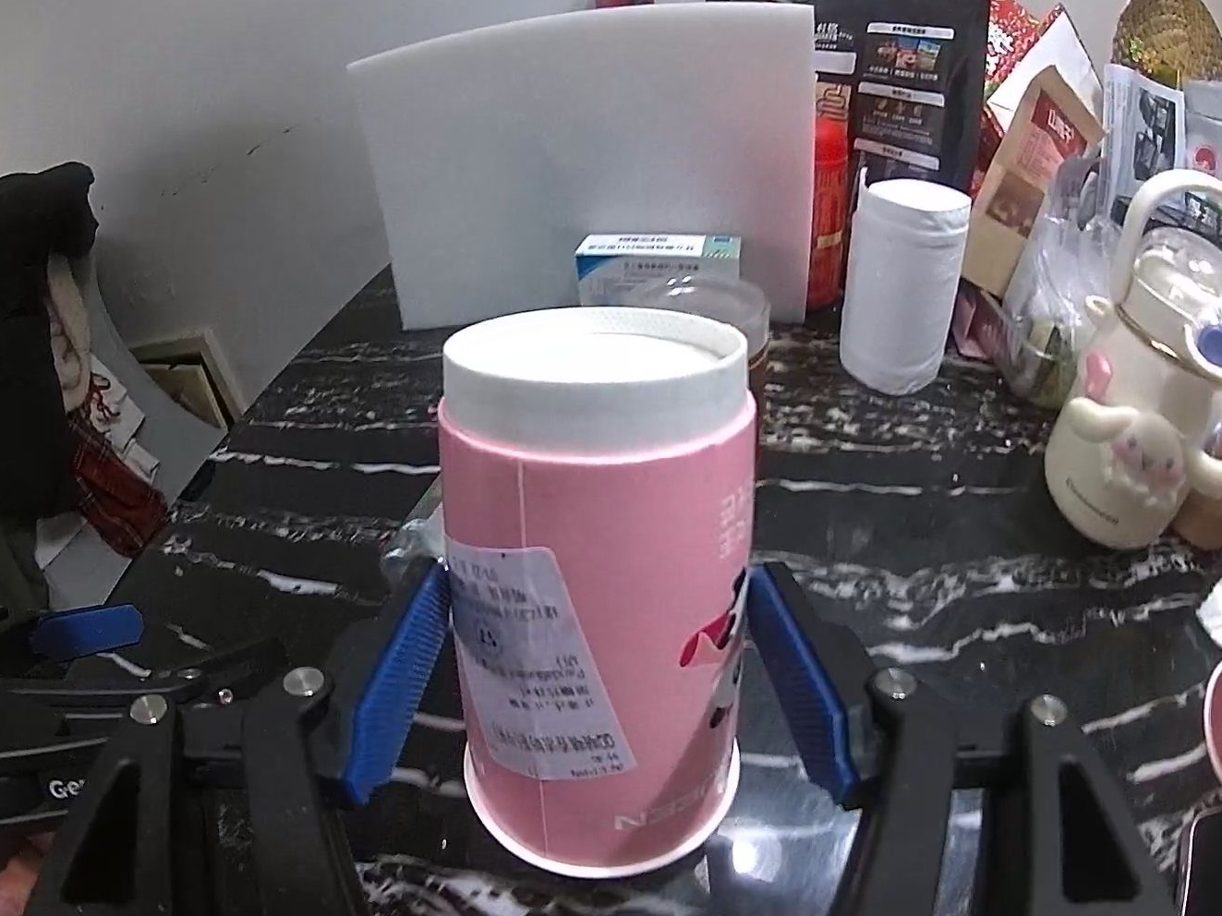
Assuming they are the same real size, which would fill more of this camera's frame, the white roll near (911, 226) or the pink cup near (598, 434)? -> the pink cup
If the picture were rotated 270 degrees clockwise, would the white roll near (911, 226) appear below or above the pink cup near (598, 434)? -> above
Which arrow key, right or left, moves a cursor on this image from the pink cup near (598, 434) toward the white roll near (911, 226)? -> right
